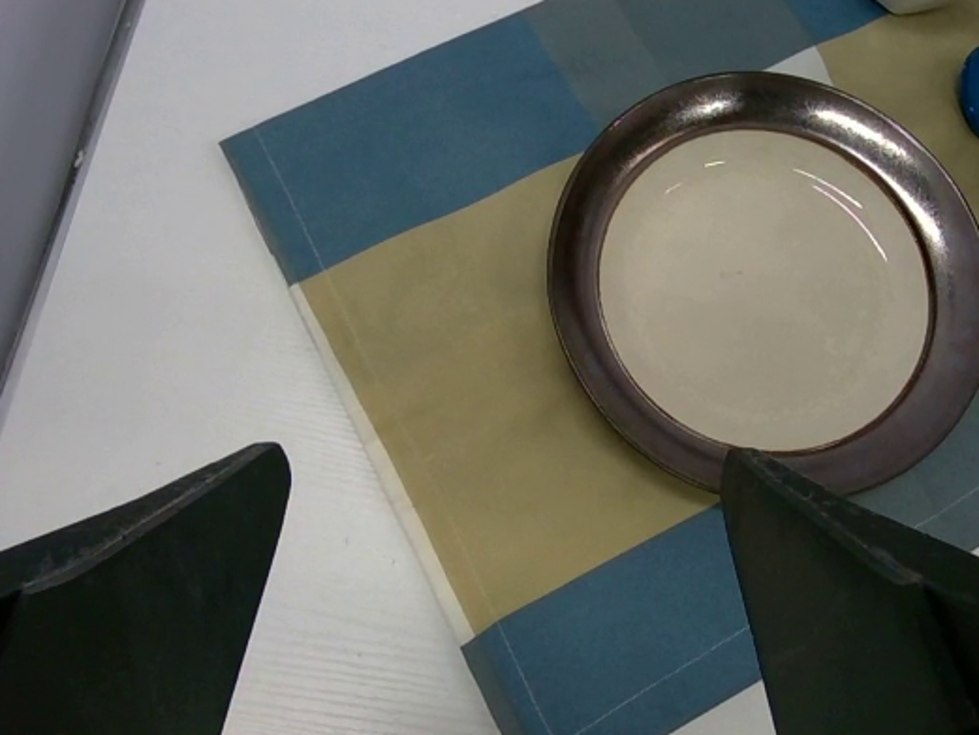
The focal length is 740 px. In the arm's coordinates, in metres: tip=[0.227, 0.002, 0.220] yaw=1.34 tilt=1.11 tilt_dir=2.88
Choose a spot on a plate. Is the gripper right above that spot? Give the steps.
Plate: pixel (769, 282)
Where the gripper would land: (494, 511)
Error right in the picture ≈ 0.139 m
Error up in the picture ≈ 0.116 m
Picture right, in the arm's axes = (cos(yaw), sin(yaw)) = (cos(1.34), sin(1.34)) = (0.229, 0.973)
Picture up, in the arm's axes = (-sin(yaw), cos(yaw)) = (-0.973, 0.229)
Move = error right × picture right + error up × picture up = 0.139 × (0.229, 0.973) + 0.116 × (-0.973, 0.229) = (-0.081, 0.162) m
Goal = tip + move = (0.227, 0.002) + (-0.081, 0.162) = (0.146, 0.164) m
Distance to move = √((-0.081)² + 0.162²) = 0.181 m
Lined up (within 0.02 m)? 0.181 ≥ 0.02, so no
